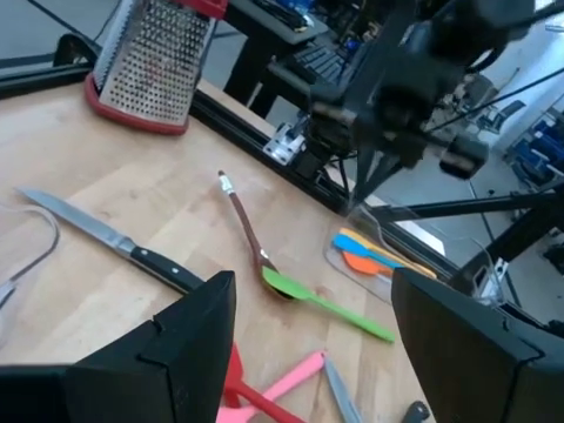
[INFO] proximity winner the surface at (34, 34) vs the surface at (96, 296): The surface at (96, 296).
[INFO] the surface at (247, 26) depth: 93 centimetres.
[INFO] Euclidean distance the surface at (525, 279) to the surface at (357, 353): 384 centimetres.
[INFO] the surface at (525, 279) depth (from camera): 357 centimetres.
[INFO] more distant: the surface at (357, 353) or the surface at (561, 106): The surface at (561, 106).
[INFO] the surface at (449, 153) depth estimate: 37 centimetres.
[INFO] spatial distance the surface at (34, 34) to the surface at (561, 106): 604 centimetres.
